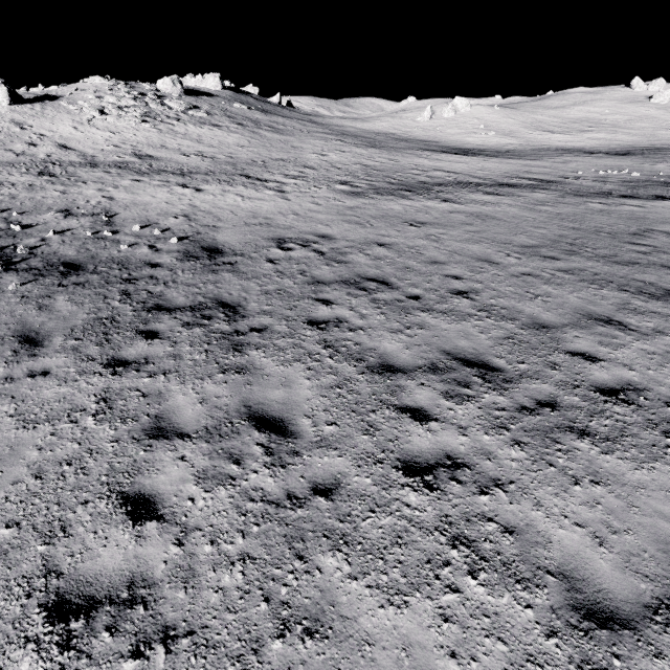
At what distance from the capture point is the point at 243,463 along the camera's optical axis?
475 centimetres

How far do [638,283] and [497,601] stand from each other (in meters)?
10.5

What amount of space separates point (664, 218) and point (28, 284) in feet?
81.7

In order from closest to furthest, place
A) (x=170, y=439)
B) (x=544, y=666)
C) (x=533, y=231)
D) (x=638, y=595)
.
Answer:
1. (x=544, y=666)
2. (x=638, y=595)
3. (x=170, y=439)
4. (x=533, y=231)

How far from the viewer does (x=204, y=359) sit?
21.8ft

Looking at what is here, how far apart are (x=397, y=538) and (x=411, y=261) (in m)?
8.74

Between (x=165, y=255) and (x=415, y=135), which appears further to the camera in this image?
(x=415, y=135)

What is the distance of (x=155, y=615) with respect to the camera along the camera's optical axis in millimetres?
3328

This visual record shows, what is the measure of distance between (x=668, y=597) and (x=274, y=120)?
2132 inches

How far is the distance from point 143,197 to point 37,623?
60.9 feet

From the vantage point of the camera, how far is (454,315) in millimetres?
8180

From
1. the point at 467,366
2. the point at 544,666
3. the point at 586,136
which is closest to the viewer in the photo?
the point at 544,666

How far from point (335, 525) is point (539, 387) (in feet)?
14.6

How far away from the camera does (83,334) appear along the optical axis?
23.9ft

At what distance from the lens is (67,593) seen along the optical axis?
3467 millimetres

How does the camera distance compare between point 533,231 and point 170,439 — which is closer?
point 170,439

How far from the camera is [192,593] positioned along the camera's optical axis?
11.4 feet

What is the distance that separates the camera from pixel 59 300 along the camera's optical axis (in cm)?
848

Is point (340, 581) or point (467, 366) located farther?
point (467, 366)

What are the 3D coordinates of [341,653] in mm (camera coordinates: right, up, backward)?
(63, -2962, -3113)

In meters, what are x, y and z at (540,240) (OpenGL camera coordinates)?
(7.88, 3.63, -12.84)

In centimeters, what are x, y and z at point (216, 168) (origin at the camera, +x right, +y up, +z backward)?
(-849, 1193, -2394)

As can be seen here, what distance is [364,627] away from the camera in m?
3.27
